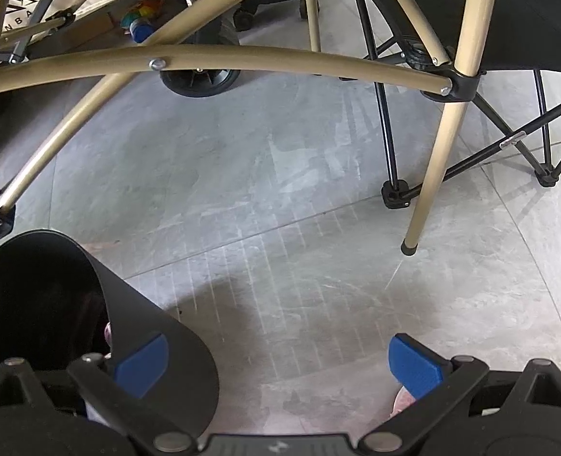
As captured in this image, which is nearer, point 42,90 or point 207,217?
point 207,217

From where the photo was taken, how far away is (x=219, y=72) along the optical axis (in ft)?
2.207

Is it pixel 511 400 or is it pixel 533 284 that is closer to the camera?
pixel 511 400

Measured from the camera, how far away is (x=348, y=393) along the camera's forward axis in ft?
1.382

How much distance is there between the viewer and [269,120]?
0.655 meters

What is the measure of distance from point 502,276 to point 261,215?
15.20 inches

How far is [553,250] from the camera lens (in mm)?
464

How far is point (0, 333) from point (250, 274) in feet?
1.144

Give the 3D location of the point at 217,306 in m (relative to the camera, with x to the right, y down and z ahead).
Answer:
(-0.090, 0.112, 0.500)

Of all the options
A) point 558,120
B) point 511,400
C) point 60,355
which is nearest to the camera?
point 511,400

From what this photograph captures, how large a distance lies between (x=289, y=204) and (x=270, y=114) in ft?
0.682

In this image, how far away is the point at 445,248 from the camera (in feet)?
1.626

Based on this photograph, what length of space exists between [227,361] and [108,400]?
42.3cm

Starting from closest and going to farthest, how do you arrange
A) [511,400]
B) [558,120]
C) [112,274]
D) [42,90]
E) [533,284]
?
[511,400]
[112,274]
[533,284]
[558,120]
[42,90]

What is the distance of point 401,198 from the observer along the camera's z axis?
20.60 inches

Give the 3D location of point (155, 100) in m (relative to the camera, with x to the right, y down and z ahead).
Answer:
(-0.277, -0.288, 0.735)

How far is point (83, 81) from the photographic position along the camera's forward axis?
33.27 inches

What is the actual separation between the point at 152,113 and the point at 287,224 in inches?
16.31

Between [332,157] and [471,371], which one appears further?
[332,157]

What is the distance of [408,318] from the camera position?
456 millimetres

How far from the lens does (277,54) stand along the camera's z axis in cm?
18.6

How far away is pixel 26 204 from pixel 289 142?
23.51 inches

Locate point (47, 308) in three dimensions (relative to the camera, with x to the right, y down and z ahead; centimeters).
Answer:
(-26.6, 8.7, 33.9)
